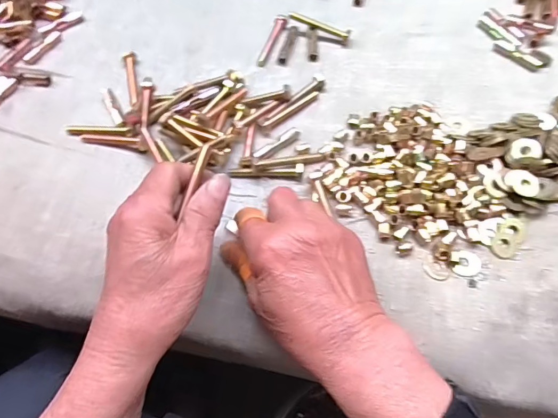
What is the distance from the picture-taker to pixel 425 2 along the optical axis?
1.435 feet

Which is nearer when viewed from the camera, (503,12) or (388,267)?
(388,267)

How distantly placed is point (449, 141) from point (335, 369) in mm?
222

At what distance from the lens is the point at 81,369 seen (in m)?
0.233

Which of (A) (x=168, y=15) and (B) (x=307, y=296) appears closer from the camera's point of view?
(B) (x=307, y=296)

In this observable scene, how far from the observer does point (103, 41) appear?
0.435 meters

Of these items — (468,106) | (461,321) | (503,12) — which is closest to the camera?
(461,321)

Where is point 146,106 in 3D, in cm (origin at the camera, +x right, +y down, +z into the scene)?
(-12.4, -9.5, 38.3)

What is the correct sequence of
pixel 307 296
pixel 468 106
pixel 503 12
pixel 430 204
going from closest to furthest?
pixel 307 296
pixel 430 204
pixel 468 106
pixel 503 12

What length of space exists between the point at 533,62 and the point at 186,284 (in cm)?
37.7

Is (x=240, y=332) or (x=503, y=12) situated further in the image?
(x=503, y=12)

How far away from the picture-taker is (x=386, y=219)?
1.070 ft

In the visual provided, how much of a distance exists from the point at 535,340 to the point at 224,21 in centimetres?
41.7

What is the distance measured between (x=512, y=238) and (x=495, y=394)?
0.118 m

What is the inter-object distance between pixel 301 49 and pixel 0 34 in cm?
32.4

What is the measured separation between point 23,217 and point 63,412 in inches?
7.36

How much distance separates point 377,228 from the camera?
329mm

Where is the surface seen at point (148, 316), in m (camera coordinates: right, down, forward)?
(-0.071, 0.059, 0.225)

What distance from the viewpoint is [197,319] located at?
1.004ft

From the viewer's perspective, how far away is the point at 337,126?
379 millimetres

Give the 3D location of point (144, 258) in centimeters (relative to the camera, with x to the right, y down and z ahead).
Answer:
(-7.5, 2.8, 23.1)

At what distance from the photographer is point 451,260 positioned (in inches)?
12.40

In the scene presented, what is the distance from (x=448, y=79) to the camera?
39.6 cm
